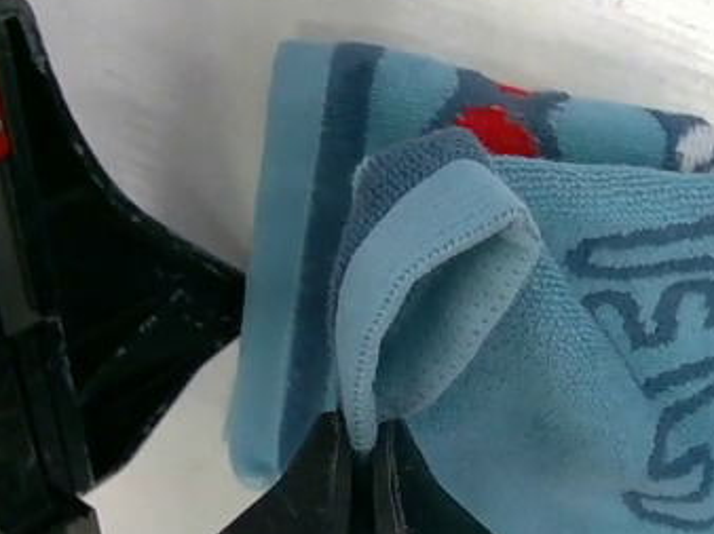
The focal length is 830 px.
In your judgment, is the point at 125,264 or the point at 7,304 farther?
the point at 125,264

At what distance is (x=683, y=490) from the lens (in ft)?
0.63

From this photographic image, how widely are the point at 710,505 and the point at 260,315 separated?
0.401 feet

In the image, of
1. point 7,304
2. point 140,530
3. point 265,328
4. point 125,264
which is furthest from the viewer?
point 140,530

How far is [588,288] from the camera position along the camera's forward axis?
0.18 meters

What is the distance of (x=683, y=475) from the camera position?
0.19 m

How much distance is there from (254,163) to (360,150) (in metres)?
0.04

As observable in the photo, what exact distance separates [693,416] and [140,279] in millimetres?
130

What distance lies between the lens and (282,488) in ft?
0.34

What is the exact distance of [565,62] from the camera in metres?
0.20

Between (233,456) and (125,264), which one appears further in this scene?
(233,456)

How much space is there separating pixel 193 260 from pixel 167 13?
0.07 meters

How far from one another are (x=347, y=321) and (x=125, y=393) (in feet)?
0.26

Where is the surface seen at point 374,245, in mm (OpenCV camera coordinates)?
(3, -3, 139)

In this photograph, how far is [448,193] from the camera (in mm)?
138

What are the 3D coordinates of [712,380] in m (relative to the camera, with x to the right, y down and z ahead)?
(0.081, 0.026, 0.187)

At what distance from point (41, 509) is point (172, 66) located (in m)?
0.13

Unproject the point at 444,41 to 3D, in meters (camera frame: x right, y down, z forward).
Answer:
(0.022, -0.055, 0.208)

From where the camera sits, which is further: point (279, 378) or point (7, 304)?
point (279, 378)

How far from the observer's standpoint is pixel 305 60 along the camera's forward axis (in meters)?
0.20

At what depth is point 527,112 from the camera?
0.635 feet

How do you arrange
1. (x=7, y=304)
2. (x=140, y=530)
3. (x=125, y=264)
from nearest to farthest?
(x=7, y=304), (x=125, y=264), (x=140, y=530)

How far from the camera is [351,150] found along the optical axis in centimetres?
20.5
